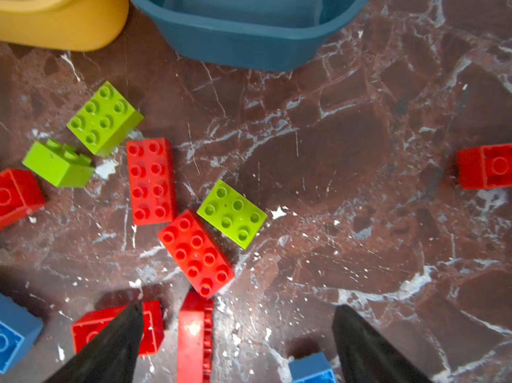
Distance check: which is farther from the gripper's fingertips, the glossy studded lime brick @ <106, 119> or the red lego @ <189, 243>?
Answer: the glossy studded lime brick
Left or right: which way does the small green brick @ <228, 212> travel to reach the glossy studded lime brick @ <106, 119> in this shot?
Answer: left
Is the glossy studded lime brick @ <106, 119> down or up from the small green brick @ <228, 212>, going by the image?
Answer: up
